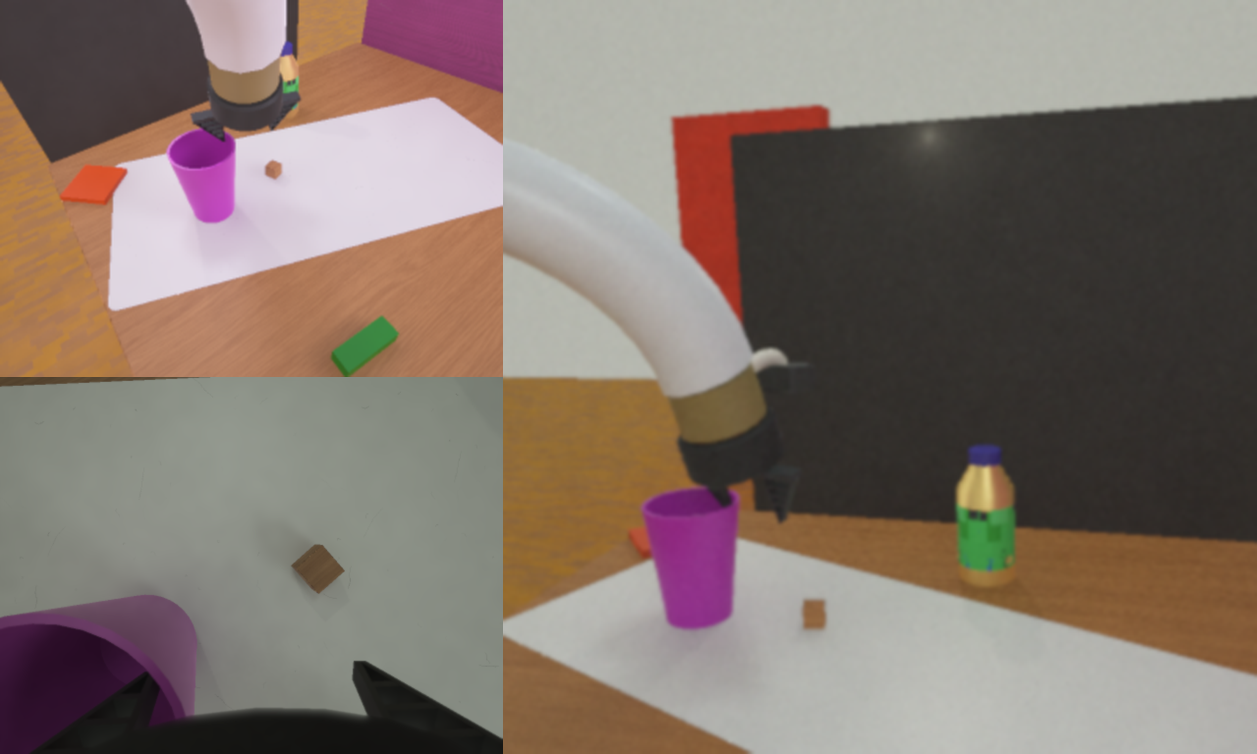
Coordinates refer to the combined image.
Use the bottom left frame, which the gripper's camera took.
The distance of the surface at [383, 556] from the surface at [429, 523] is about 1.3 in.
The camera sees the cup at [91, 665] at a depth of 7.2 in.
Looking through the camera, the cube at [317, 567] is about 7.1 in away.
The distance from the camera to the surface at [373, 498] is 7.7 in.
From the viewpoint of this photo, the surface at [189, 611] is 7.8 in away.
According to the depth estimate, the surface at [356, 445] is 7.6 in from the camera.
